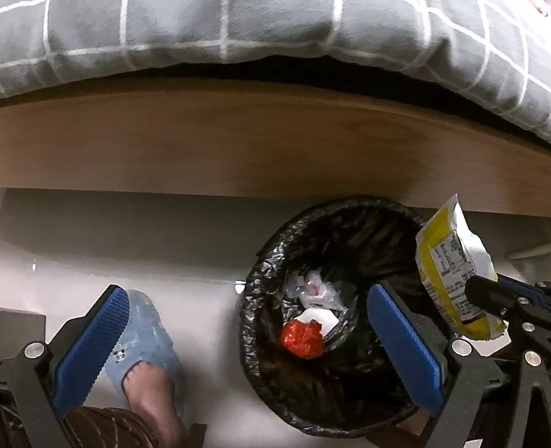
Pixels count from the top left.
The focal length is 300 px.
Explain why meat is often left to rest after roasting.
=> Resting lets the juices settle back through the meat, so less of them run out when it is cut.
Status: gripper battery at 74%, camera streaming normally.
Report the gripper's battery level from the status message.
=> The gripper's battery is at 74%.
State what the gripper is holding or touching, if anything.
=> The gripper's right finger appears to be touching a yellow-and-white wrapper.
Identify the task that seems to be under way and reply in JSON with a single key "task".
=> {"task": "putting a wrapper into a trash bin"}
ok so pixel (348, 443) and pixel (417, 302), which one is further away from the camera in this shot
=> pixel (348, 443)
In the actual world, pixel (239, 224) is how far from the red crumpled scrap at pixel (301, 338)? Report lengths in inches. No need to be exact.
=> 10
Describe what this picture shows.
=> A gripper with blue pads is above a black-lined bin with some trash in it, next to a wooden bed frame with grey checked bedding and a person's foot in a blue slipper.
